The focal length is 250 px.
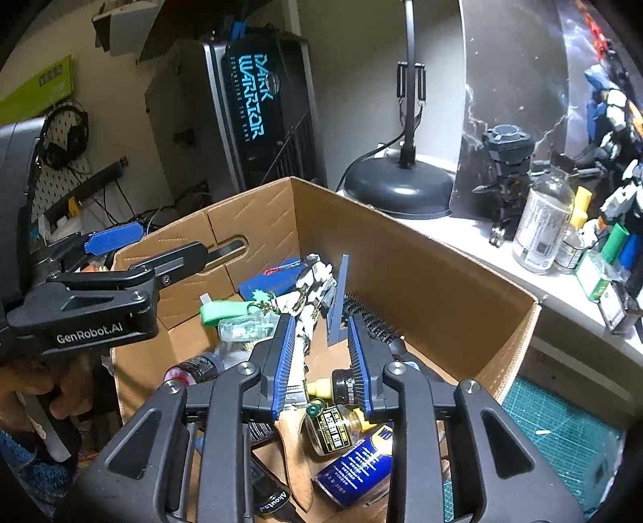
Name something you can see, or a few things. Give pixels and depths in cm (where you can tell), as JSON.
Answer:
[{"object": "blue can", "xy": [358, 463], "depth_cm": 15.1}, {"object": "round hairbrush", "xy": [370, 318]}, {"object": "open cardboard box", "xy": [422, 258], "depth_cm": 21.5}, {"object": "white shelf", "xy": [474, 237], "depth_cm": 21.9}, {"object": "small yellow-capped bottle", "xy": [334, 431], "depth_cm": 17.5}, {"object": "green cutting mat", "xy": [563, 439]}]

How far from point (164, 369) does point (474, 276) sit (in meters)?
0.317

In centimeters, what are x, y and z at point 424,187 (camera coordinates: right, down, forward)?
(12.0, -8.2, 25.8)

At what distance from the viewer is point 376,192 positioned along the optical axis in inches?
10.64

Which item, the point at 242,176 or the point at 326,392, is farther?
the point at 242,176

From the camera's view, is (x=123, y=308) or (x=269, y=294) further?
(x=269, y=294)

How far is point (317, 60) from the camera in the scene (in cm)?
36.2

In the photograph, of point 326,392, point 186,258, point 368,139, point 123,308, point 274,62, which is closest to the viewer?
point 123,308

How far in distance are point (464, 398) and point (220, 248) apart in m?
0.333

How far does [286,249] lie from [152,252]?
0.211 m

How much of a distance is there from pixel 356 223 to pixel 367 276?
2.57 inches

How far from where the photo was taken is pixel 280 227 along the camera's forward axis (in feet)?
1.238

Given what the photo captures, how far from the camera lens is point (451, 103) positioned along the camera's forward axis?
0.271 metres

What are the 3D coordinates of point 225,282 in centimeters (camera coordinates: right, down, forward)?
(-14.3, 3.6, 35.8)

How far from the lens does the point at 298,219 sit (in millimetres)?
383

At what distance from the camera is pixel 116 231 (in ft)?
0.518

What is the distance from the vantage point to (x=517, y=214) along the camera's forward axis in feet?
0.615

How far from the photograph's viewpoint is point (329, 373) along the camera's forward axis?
26.7 centimetres
